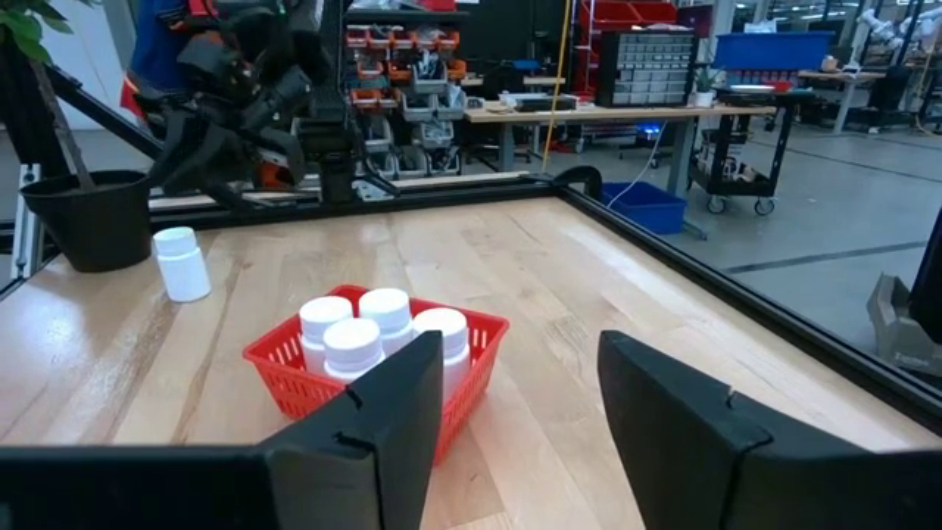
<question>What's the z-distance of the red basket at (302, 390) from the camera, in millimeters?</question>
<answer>302 millimeters, roughly.</answer>
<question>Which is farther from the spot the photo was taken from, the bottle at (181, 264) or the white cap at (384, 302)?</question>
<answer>The bottle is the more distant one.</answer>
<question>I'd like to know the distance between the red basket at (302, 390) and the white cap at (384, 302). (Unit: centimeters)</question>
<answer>Approximately 8.0 centimeters.</answer>
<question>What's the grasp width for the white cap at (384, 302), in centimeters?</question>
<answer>I'd put it at 3.5 centimeters.</answer>
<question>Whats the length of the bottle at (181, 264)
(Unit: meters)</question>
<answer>That's around 0.075 meters.</answer>
